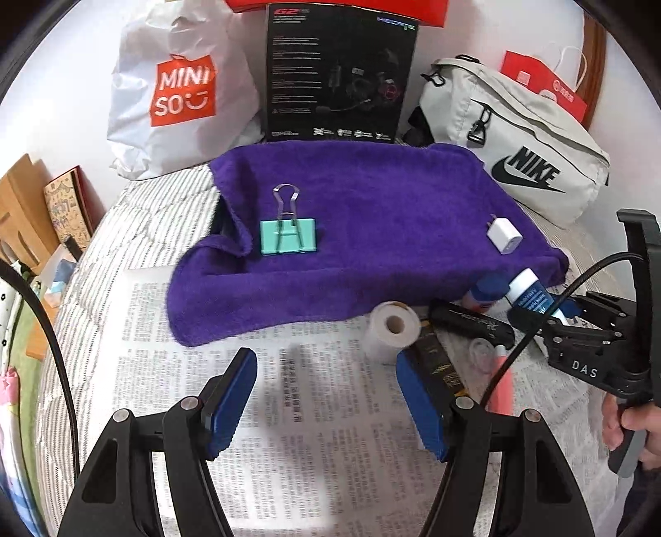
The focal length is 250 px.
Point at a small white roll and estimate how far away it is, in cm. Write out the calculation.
Pixel: (393, 329)
Edges: (383, 362), (401, 302)
Size in the image = sqrt((401 - 383)^2 + (362 - 302)^2) = 63 px
Physical size ≈ 3.8 cm
Distance from the camera = focal length * physical size / size in the image = 250 * 3.8 / 63 = 15.1 cm
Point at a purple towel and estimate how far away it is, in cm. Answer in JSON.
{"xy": [403, 217], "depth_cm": 23.9}
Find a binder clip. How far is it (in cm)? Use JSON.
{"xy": [283, 236], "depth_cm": 19.2}
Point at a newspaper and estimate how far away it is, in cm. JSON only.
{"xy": [324, 457], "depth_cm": 11.7}
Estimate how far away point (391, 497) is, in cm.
10.1
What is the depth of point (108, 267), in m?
0.186
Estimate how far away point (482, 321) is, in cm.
16.4
